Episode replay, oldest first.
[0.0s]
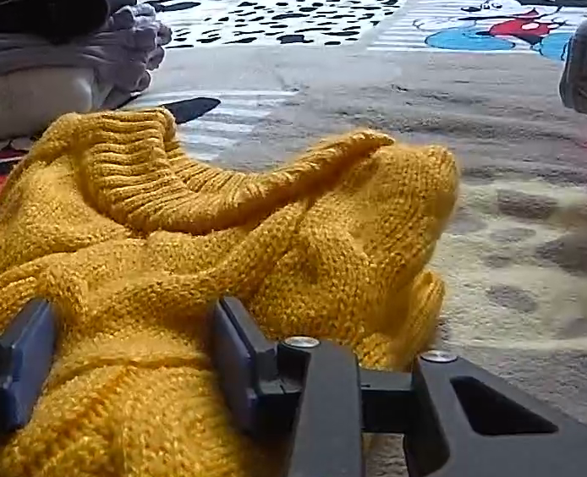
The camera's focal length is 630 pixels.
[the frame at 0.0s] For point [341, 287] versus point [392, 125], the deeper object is point [392, 125].
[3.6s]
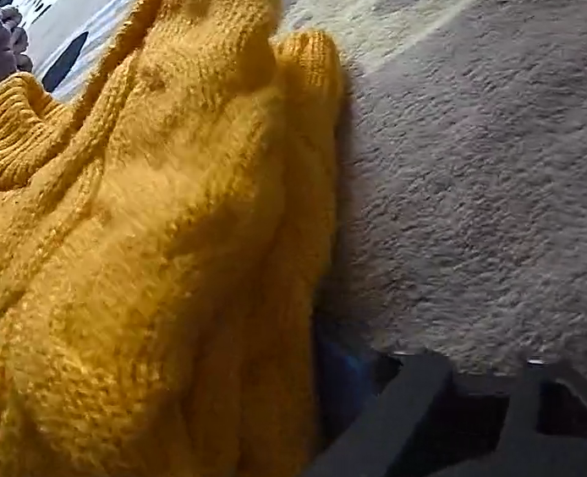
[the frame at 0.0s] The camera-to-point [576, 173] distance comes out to 0.311 m.
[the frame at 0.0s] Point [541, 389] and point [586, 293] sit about 0.058 m from each other.
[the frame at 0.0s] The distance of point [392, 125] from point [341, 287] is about 0.247 m.
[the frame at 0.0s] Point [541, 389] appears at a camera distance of 0.188 m.
